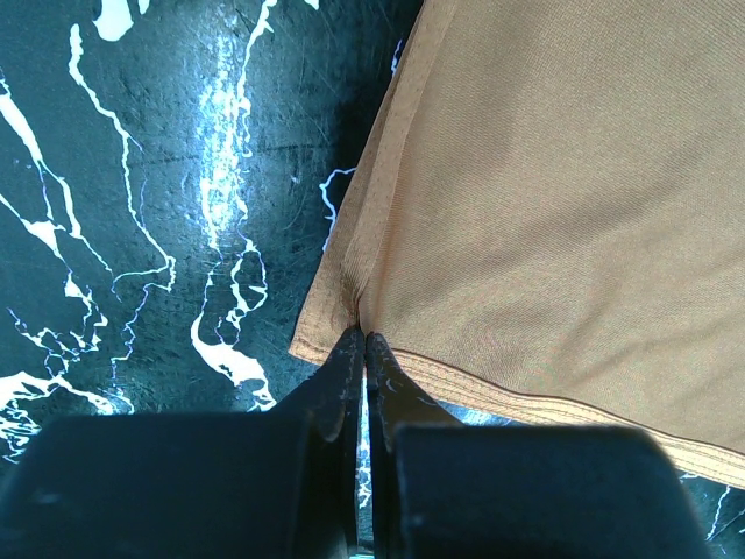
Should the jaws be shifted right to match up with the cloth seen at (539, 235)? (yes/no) yes
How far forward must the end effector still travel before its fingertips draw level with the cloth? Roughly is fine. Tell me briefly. Around 2 cm to go.
